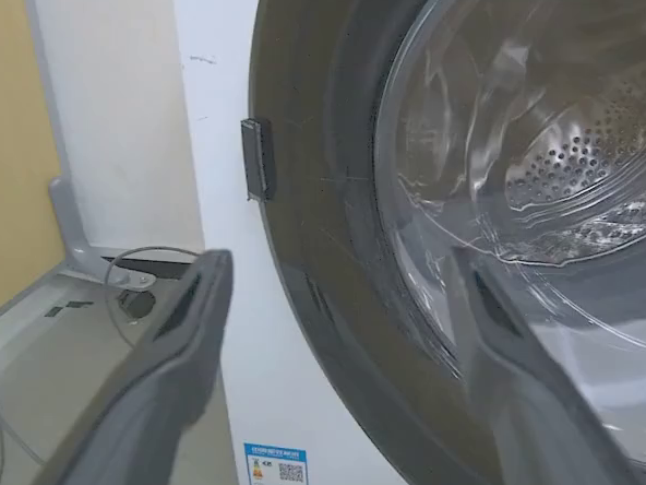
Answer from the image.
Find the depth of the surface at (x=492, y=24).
14.7 inches
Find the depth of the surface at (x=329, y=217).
16.3 inches
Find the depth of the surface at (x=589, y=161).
16.7 inches
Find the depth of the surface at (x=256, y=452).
23.2 inches
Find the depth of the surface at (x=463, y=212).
18.0 inches
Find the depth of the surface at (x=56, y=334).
41.5 inches
